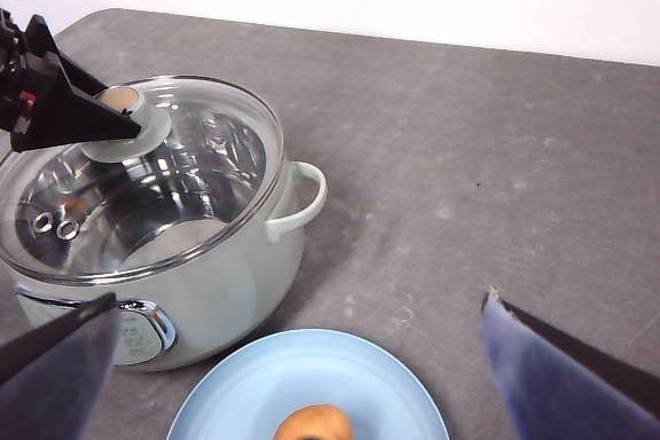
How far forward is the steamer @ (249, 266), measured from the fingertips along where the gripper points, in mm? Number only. 228
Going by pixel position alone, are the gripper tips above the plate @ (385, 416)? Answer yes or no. yes
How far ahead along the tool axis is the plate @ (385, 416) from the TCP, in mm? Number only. 187
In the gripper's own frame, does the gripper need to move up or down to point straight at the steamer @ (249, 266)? down
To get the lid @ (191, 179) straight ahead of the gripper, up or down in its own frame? down
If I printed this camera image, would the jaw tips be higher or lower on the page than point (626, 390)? higher
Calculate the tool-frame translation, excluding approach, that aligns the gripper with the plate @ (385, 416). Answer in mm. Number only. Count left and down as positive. (-62, 212)
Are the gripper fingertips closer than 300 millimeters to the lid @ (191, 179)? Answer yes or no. no
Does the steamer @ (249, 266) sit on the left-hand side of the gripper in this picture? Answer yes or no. yes
